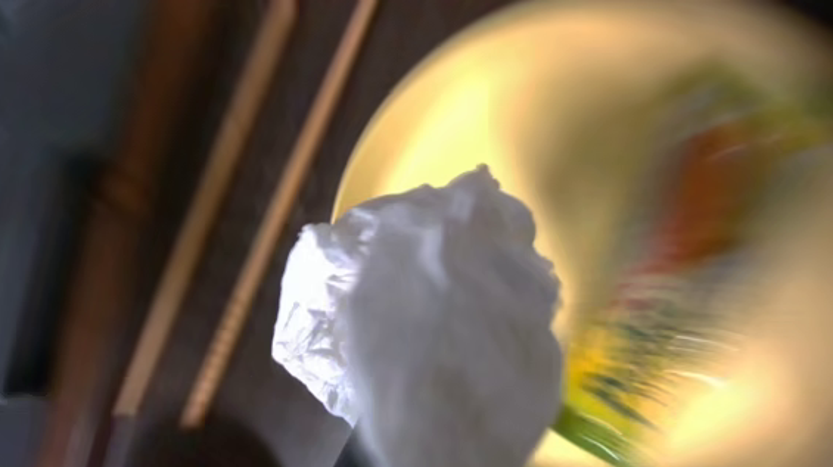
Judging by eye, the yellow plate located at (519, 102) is 19.1 centimeters from the camera.
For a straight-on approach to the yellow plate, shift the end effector 5.1 centimeters right and 5.0 centimeters up.
